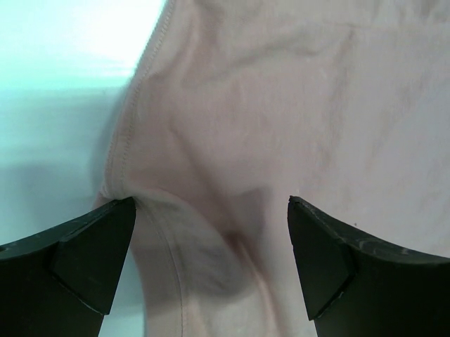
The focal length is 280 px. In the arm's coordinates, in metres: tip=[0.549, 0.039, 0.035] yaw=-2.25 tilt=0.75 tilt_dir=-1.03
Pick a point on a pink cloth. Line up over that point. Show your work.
Pink cloth: pixel (263, 101)
Going straight down, the gripper lands at: (203, 195)
Offset right in the image ≈ 0.036 m
Offset up in the image ≈ 0.055 m
Image right, in the arm's axes = (cos(yaw), sin(yaw)) = (cos(-2.25), sin(-2.25)) = (-0.628, -0.778)
Image up, in the arm's axes = (-sin(yaw), cos(yaw)) = (0.778, -0.628)
Move = offset right × image right + offset up × image up = 0.036 × (-0.628, -0.778) + 0.055 × (0.778, -0.628) = (0.020, -0.063) m
New position = tip + move = (0.549, 0.039) + (0.020, -0.063) = (0.569, -0.024) m
Distance to move = √(0.020² + (-0.063)²) = 0.066 m
Lined up before moving (within 0.02 m)? 0.066 ≥ 0.02, so no
